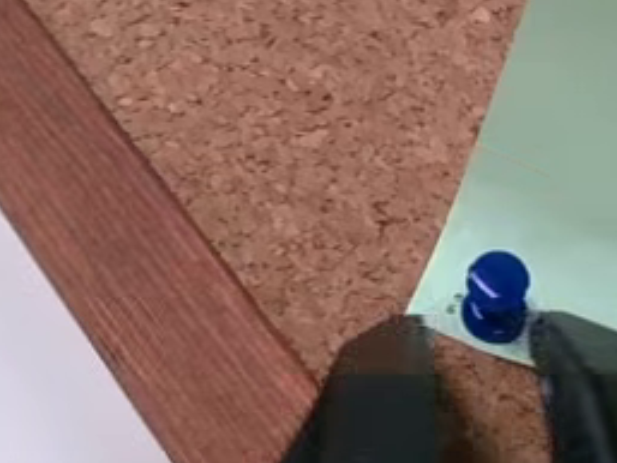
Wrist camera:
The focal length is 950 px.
**What's the distance between the spot at (483, 200) and the spot at (200, 70) in millimetres? Digits only.**
42

**Quick one: depth of the spot at (351, 22) in millimetres? Digits only.**
130

**the blue pushpin @ (493, 289) vs the spot at (217, 49), which is further away**
spot at (217, 49)

**I'd like the distance from the camera to the spot at (606, 224). (Unit: millimetres) Digits only.**
109

**how far away is the spot at (200, 70) from the camera in this shot
(Unit: millimetres) Digits only.**
128

**Give me the depth of the spot at (49, 289). (Unit: millimetres) Digits only.**
126

**distance from camera to the spot at (483, 200) in millimetres? Digits only.**
114

